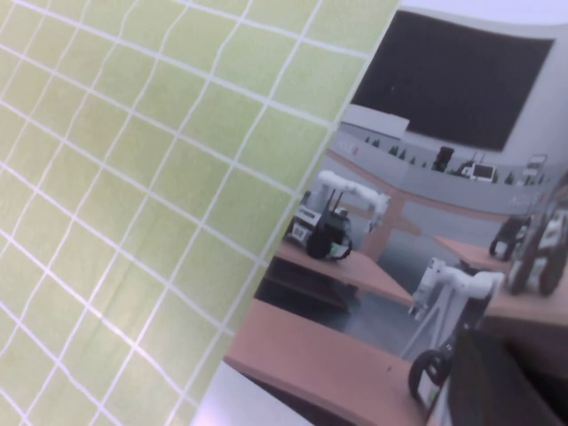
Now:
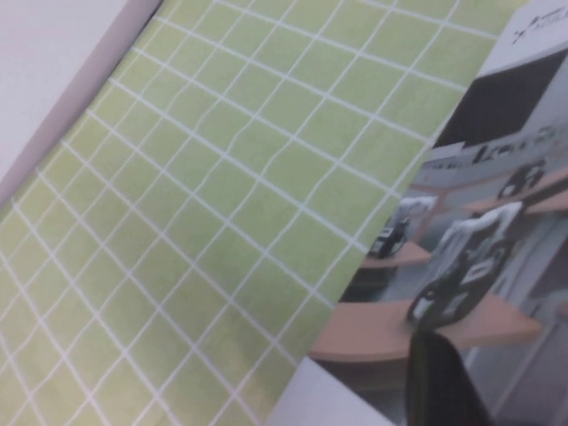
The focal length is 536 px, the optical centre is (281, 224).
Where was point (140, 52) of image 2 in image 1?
out of view
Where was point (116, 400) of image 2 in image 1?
[38, 314]
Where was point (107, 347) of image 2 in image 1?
[19, 263]
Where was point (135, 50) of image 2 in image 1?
out of view
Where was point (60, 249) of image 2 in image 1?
out of view
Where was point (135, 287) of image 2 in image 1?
[37, 194]
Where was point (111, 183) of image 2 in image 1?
out of view
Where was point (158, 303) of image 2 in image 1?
[64, 205]
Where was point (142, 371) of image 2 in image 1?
[60, 278]
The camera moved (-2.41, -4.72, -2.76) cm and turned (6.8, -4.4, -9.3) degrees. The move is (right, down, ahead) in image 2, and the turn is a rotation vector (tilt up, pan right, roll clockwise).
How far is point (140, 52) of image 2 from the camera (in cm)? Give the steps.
Same point in image 1: out of view, so can't triangulate
Estimated depth ≈ 50.1 cm
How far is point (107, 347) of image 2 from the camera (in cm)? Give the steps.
Same point in image 1: (19, 263)
Lens distortion: small
Without the rotation = (19, 263) rotated by (-6.8, 4.4, 9.3) degrees = (58, 286)
Disparity in y = 286 − 347 = -61 px
Pixels from centre = 286 − 224 = 62 px
Depth = (focal length × move down − pixels from centre × move ahead) ÷ disparity = (536 × (-4.72) − 62 × (-2.76)) ÷ (-61) = (-2529.92 − (-171.12)) ÷ (-61) = -2358.8 ÷ (-61) = 38.7 cm
